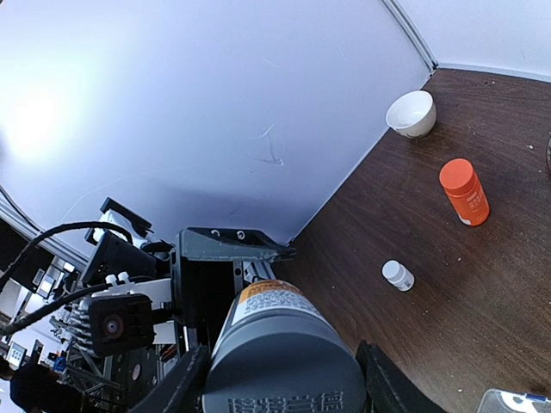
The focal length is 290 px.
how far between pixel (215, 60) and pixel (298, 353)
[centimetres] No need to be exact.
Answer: approx 61 cm
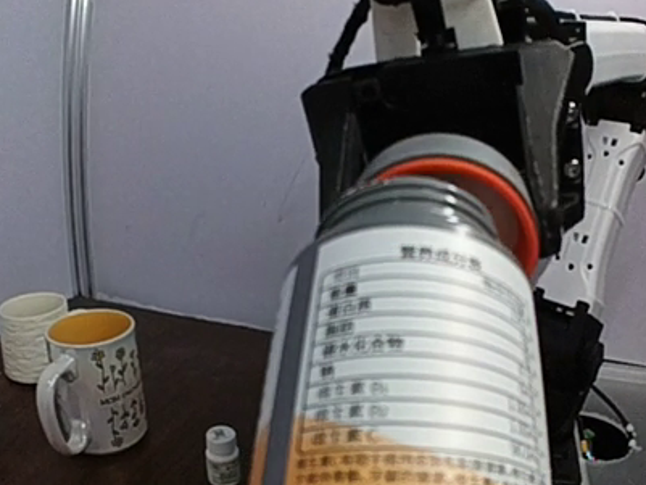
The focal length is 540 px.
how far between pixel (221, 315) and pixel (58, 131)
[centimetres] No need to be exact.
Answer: approx 43 cm
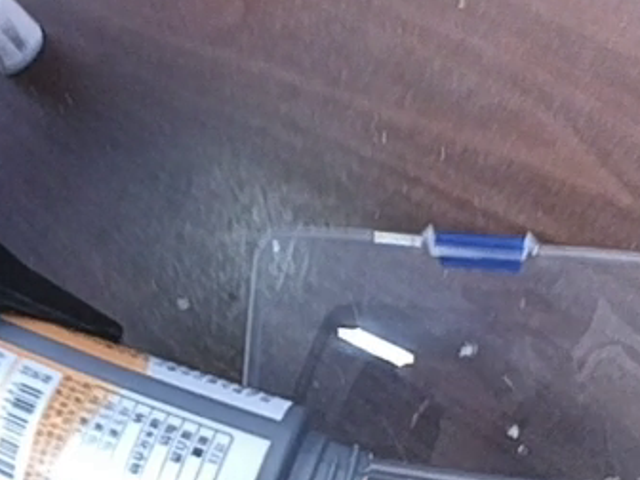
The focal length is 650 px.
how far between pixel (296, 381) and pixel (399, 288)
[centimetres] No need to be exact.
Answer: approx 4 cm
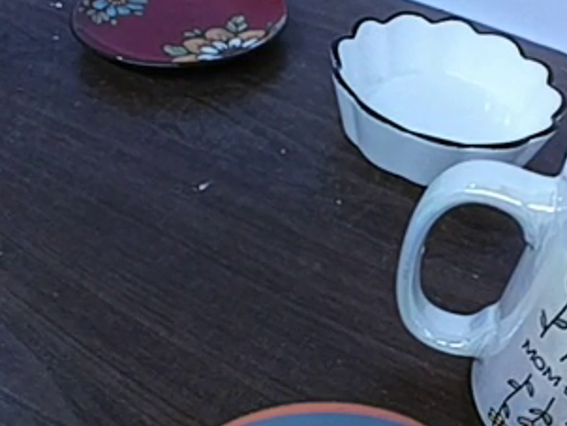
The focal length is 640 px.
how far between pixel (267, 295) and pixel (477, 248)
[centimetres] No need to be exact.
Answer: approx 11 cm
